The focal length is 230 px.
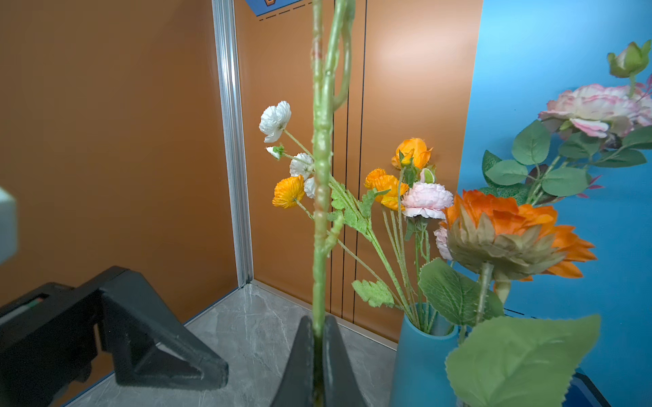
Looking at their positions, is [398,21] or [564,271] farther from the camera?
[398,21]

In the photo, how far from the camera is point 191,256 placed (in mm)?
668

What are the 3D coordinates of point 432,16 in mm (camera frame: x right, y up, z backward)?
(208, 307, -416)

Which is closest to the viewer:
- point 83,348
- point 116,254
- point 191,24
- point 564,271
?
point 83,348

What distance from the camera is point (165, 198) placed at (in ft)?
1.94

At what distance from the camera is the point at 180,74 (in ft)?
1.90

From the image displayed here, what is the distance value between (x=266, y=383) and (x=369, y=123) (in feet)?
1.83

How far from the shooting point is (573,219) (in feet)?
1.22

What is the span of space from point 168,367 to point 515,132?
1.742 ft

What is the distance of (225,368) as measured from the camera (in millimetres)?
123

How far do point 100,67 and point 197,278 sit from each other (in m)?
0.53

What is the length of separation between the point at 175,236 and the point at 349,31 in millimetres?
690

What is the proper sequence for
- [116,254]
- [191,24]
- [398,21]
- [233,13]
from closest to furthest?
[398,21] → [116,254] → [191,24] → [233,13]

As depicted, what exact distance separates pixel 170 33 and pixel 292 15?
11.64 inches

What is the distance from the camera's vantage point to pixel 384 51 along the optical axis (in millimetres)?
469

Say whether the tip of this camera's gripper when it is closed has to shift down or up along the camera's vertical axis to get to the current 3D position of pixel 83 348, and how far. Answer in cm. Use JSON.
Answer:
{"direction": "down", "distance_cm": 2.8}

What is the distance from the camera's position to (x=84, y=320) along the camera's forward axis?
0.12 m

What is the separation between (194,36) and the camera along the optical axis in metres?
0.60

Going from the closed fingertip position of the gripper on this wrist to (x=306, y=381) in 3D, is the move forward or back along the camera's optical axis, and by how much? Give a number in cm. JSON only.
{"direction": "back", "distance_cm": 3.2}

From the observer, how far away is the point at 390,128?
492 mm

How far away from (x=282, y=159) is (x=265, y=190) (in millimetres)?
119

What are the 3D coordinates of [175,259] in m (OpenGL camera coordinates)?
(-0.395, -0.163, -0.631)

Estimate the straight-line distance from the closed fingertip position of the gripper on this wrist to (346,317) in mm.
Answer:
632

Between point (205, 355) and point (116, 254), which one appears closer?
point (205, 355)

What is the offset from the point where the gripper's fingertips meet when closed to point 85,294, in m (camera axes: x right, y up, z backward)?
(-0.117, 0.004, -0.022)

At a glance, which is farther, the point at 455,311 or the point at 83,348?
the point at 455,311

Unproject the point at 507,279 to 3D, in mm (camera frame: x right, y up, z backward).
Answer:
(148, -60, -178)
